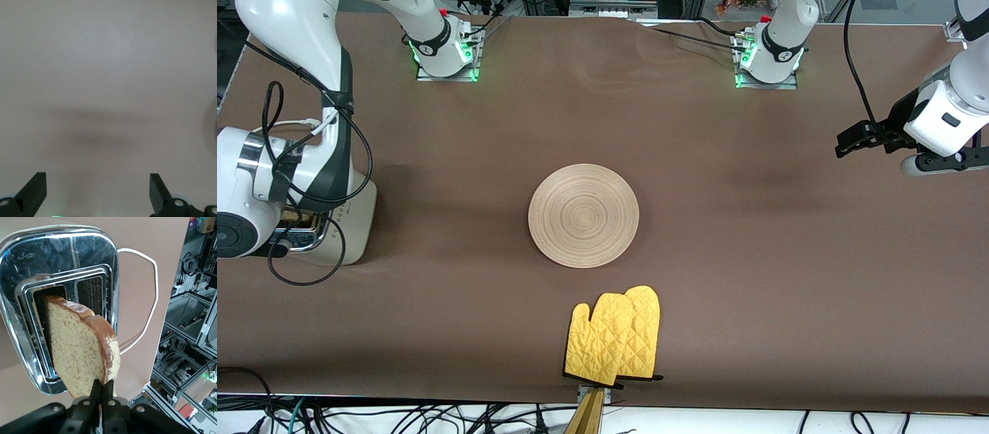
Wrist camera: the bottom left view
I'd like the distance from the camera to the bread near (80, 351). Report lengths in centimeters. about 16.9 cm
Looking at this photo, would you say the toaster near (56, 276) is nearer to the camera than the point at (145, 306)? yes
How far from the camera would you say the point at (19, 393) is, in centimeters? about 47.7 cm
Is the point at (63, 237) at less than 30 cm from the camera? yes
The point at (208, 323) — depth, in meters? about 1.203 m
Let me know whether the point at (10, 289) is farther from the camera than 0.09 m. yes
